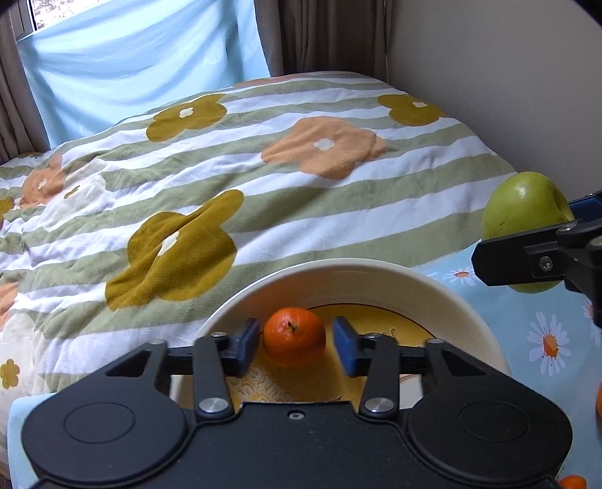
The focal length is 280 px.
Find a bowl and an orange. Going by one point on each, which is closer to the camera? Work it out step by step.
Bowl: at (391, 299), depth ≈ 17.3 cm
Orange: at (293, 333), depth ≈ 13.8 cm
Depths: 13.8 < 17.3
Closer: orange
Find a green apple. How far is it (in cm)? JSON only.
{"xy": [527, 202], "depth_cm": 7.7}
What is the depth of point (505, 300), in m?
0.184
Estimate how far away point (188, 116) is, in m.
0.721
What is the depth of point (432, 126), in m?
0.635
